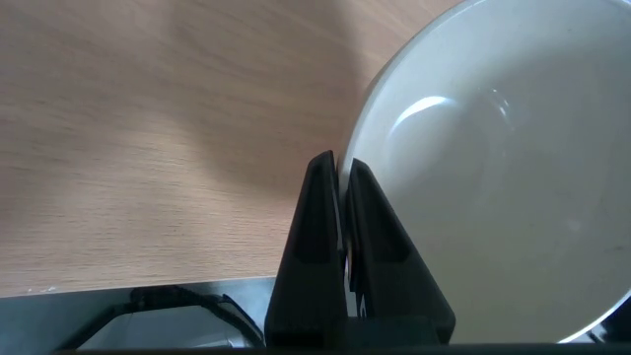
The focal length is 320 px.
Input: Tell me the distance from the viewpoint to the point at (103, 152).
[1] 22.9 centimeters [2] 11.6 centimeters
Output: 2
Input: At what distance from the camera does the large bowl near (493, 168) appear?
[1] 8.4 centimeters [2] 16.5 centimeters
Output: 2
Input: Quick one: the point at (179, 73) or the point at (535, 174), which is farther out from the camera?
[1] the point at (535, 174) [2] the point at (179, 73)
Output: 1
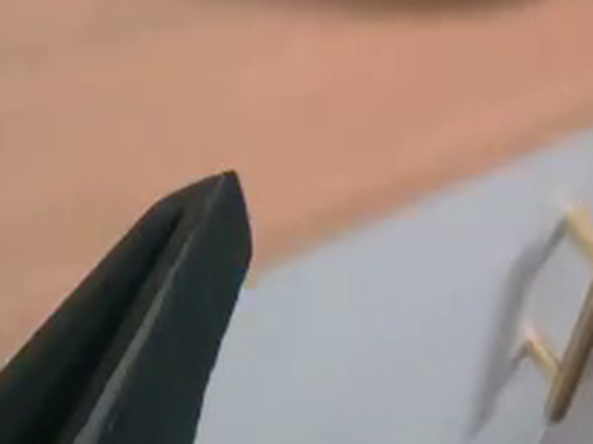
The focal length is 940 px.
Input: Tell me the distance from the viewpoint to the point at (173, 24).
[1] 5.6 centimeters [2] 11.7 centimeters [3] 24.4 centimeters
Output: 3
Input: At what distance from the camera does the point at (497, 293) appear?
[1] 34.2 centimeters [2] 73.9 centimeters [3] 50.3 centimeters [4] 23.3 centimeters
Output: 1
Input: Quick one: the point at (101, 190) or the point at (562, 276), which is farther out from the camera?
[1] the point at (562, 276) [2] the point at (101, 190)
Output: 1
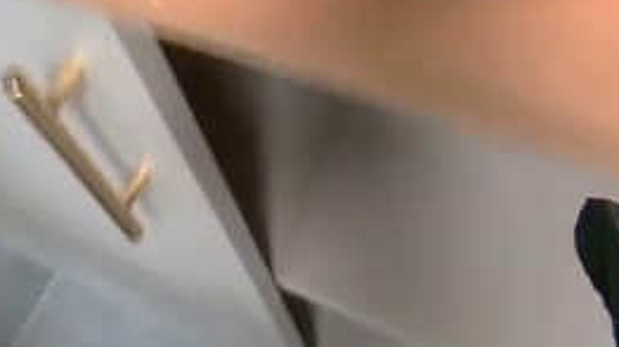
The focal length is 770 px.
Input: Tell me the distance from the viewpoint to the point at (452, 293).
[1] 54.4 centimeters [2] 114.2 centimeters [3] 25.9 centimeters [4] 239.6 centimeters
Output: 1
Input: At what distance from the camera does the point at (126, 334) appear?
[1] 180.2 centimeters [2] 53.0 centimeters [3] 97.7 centimeters [4] 28.7 centimeters
Output: 3
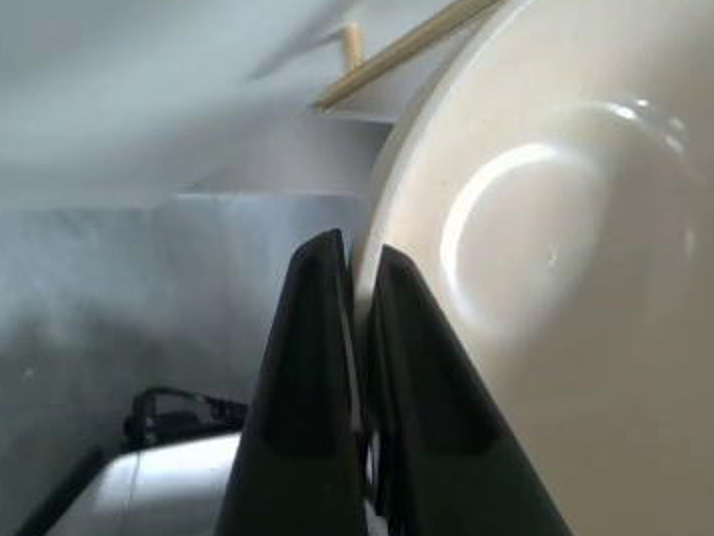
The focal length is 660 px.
Input: Tell me the distance from the viewpoint to the point at (105, 119).
[1] 14.6 centimeters [2] 23.9 centimeters [3] 64.1 centimeters [4] 39.2 centimeters
Output: 4
Input: At what distance from the camera does the bowl near (667, 265) appear?
[1] 27.4 centimeters [2] 17.1 centimeters
Output: 2
